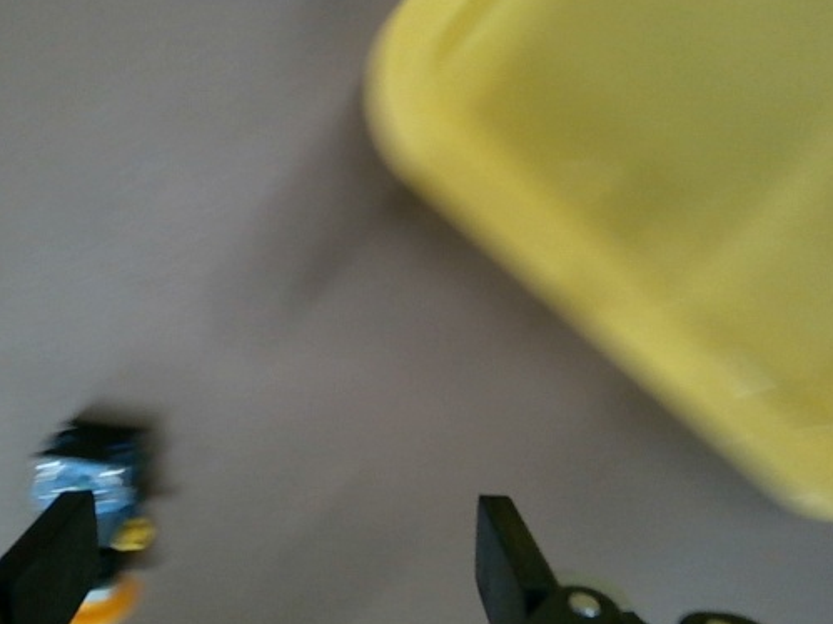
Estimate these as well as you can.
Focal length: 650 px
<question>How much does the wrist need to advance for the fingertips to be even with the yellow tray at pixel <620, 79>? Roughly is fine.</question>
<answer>7 cm</answer>
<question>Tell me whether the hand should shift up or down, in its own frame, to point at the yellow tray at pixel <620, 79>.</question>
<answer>up</answer>
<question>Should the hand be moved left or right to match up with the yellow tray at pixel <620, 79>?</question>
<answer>right</answer>
